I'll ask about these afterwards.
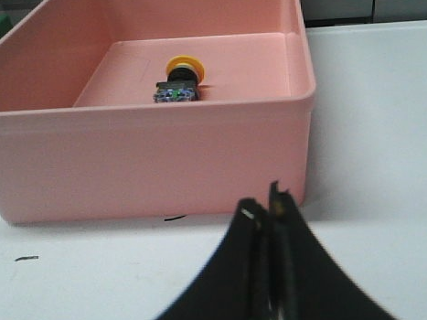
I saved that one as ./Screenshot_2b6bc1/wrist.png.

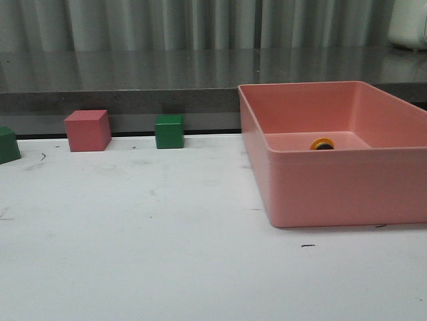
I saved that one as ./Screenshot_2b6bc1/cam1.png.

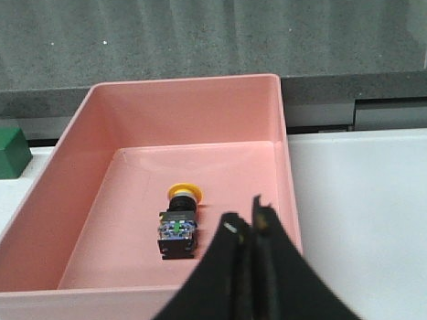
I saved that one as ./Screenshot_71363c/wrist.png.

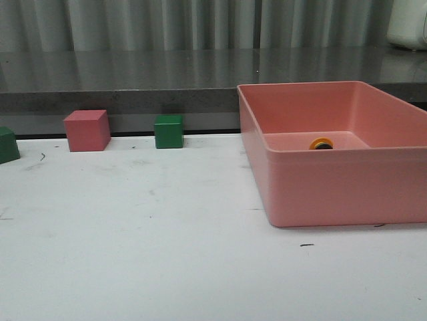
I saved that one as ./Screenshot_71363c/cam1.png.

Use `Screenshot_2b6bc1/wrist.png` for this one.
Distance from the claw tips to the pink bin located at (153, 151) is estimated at 182 mm.
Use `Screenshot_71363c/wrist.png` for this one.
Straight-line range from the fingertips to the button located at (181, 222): 356 mm.
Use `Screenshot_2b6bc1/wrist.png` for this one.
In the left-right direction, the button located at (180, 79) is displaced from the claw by 81 mm to the left.
